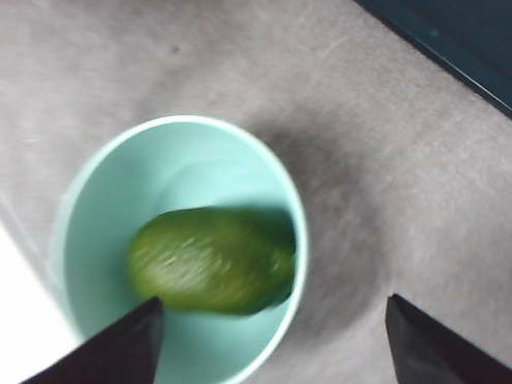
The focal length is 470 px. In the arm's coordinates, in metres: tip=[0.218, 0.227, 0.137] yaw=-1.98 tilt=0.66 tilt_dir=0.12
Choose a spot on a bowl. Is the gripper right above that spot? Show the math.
Bowl: at (114, 201)
Going straight down, the gripper lands at: (357, 301)
Offset right in the image ~ -0.109 m
Offset up in the image ~ 0.048 m
Image right, in the arm's axes = (cos(yaw), sin(yaw)) = (cos(-1.98), sin(-1.98)) = (-0.398, -0.917)
Image up, in the arm's axes = (-sin(yaw), cos(yaw)) = (0.917, -0.398)
Move = offset right * image right + offset up * image up = -0.109 * (-0.398, -0.917) + 0.048 * (0.917, -0.398) = (0.087, 0.081) m
New position = tip + move = (0.218, 0.227) + (0.087, 0.081) = (0.305, 0.308) m
Distance to move = sqrt(0.087**2 + 0.081**2) = 0.119 m
Lined up (within 0.02 m)? 0.119 >= 0.02, so no
